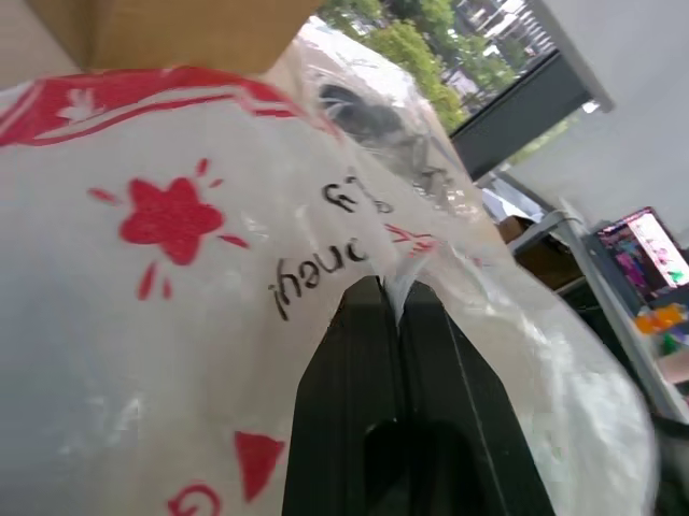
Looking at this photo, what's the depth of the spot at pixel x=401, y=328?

About 7.6cm

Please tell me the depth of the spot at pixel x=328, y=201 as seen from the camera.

About 13.8cm

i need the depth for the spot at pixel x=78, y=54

About 27.2cm

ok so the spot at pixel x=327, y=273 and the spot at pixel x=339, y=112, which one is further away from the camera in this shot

The spot at pixel x=339, y=112

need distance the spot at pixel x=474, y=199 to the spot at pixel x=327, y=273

About 48.0cm

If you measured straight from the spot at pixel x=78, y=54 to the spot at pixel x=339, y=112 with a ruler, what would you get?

About 24.7cm

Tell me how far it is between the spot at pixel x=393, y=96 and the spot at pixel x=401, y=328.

About 51.0cm

